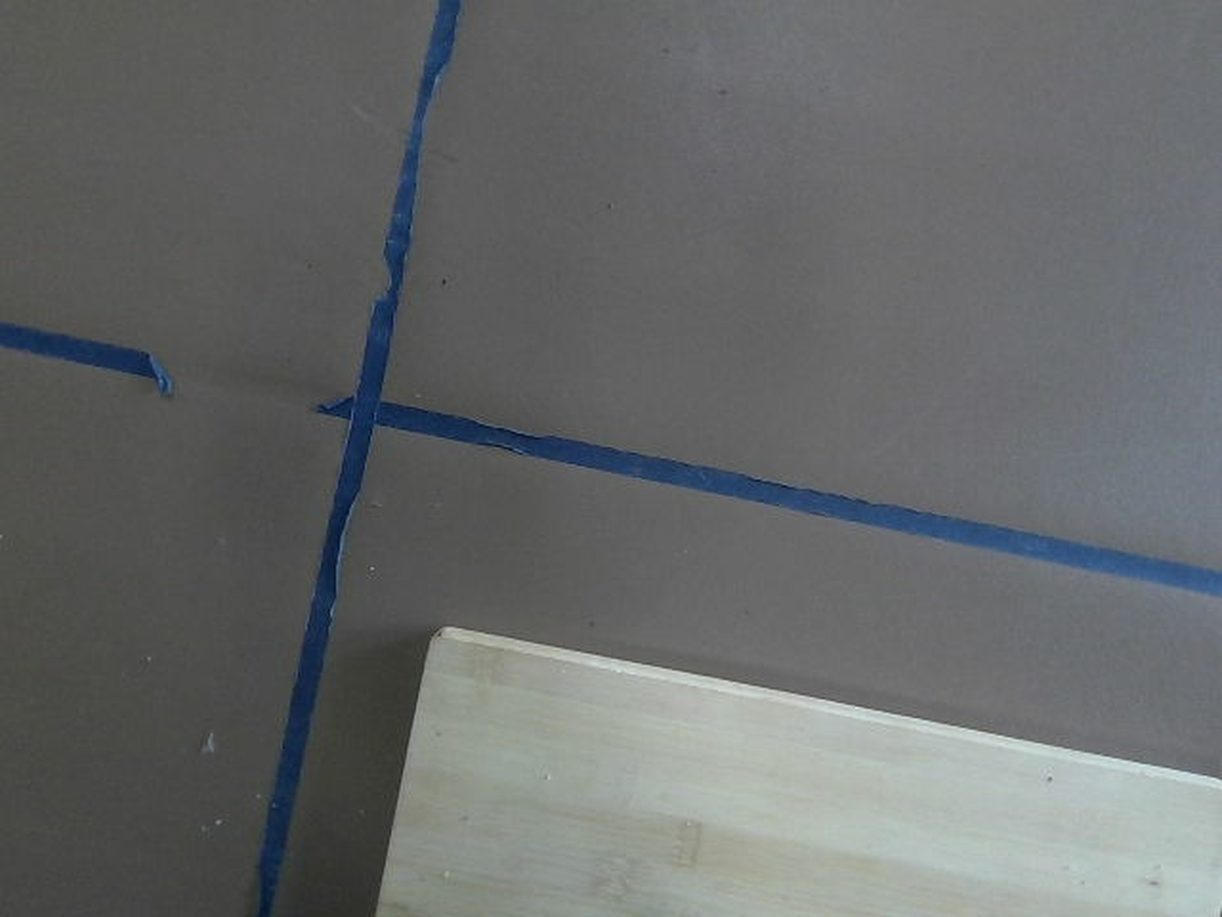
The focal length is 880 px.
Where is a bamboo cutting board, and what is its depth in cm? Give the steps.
Location: (579, 784)
Endpoints: (405, 772), (1179, 772)
Size in pixels = 1179 - 405 = 774 px
True size: about 31.5 cm
Distance from the camera = focal length * true size / size in pixels = 880 * 31.5 / 774 = 35.8 cm
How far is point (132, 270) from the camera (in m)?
0.361
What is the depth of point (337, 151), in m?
0.362
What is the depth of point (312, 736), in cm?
36.4
